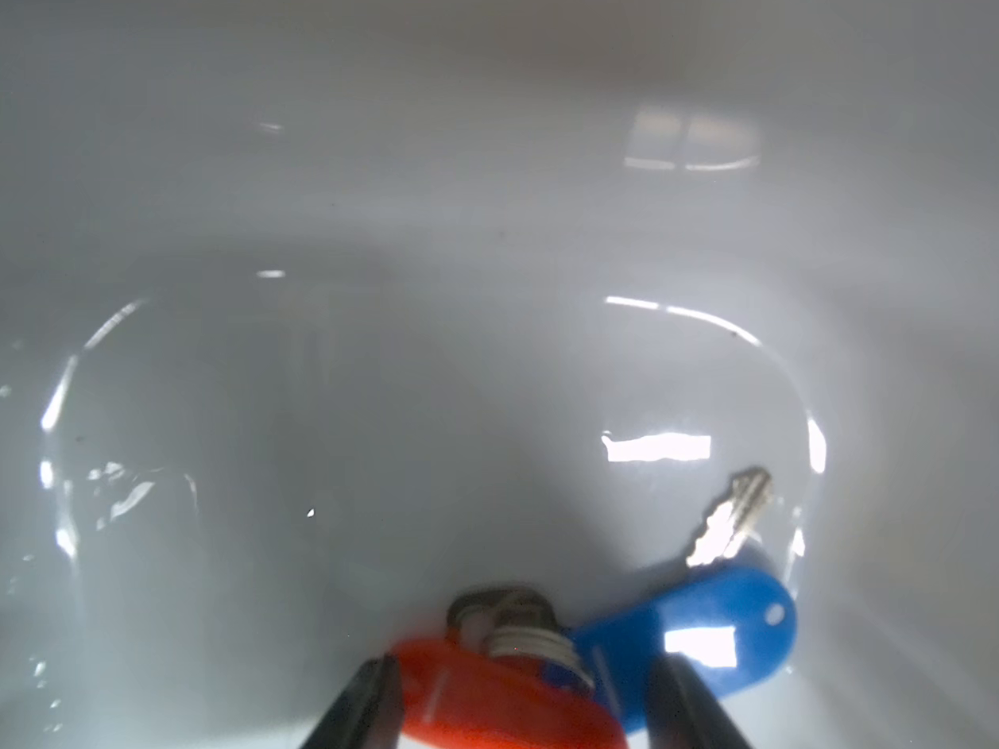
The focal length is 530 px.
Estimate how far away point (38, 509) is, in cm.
8.1
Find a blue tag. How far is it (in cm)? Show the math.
Pixel: (725, 618)
Opposite edges: (595, 684), (793, 602)
Apparent size = √((793 − 595)² + (684 − 602)²) = 214 px
True size ≈ 4.0 cm
Distance from the camera = focal length × true size / apparent size = 530 × 4.0 / 214 = 9.9 cm
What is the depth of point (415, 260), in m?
0.078
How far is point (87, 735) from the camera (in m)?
0.093
